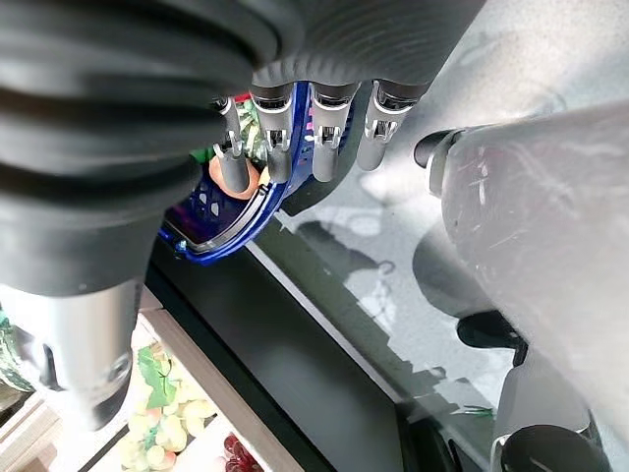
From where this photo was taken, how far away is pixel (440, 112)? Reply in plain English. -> Measured from the camera, pixel (440, 112) is 58.4 centimetres away.
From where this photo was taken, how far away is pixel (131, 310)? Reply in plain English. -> Measured from the camera, pixel (131, 310) is 6.4 centimetres away.
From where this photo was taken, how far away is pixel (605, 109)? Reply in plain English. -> Measured from the camera, pixel (605, 109) is 11.6 centimetres away.
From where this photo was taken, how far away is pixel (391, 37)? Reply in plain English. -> Measured from the camera, pixel (391, 37) is 7.1 centimetres away.
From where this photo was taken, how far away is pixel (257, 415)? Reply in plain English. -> Measured from the camera, pixel (257, 415) is 35.0 centimetres away.
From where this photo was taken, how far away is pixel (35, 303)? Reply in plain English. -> Measured from the camera, pixel (35, 303) is 5.0 centimetres away.
